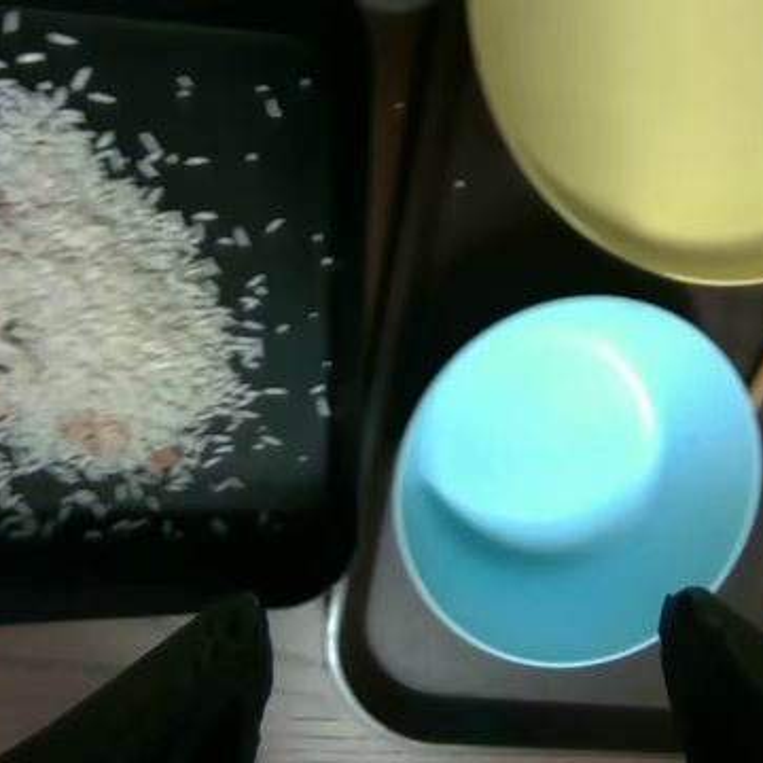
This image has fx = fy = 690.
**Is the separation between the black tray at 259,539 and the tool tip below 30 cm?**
Yes.

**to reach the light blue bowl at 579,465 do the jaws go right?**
Yes.

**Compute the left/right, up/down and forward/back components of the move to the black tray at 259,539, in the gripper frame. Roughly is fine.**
Left: 7 cm, down: 8 cm and forward: 12 cm.

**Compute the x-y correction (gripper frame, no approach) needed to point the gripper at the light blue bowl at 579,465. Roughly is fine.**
Right: 5 cm and down: 7 cm.

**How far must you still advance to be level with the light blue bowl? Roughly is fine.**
Approx. 15 cm.

